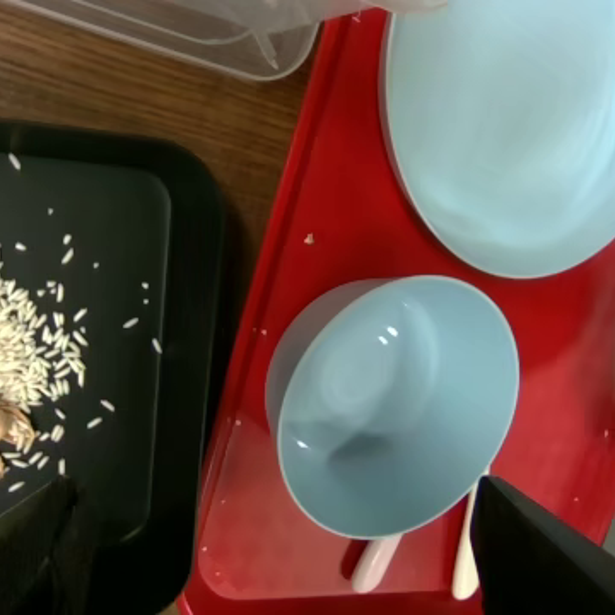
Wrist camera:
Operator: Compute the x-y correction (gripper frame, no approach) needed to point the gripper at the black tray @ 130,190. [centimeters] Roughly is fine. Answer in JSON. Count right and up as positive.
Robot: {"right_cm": -6, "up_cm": 2}
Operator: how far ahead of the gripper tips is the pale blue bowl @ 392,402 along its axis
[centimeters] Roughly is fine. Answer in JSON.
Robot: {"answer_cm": 16}
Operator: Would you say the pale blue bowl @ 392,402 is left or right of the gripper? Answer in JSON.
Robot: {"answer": "right"}
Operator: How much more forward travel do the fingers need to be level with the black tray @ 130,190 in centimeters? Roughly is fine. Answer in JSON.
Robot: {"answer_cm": 14}
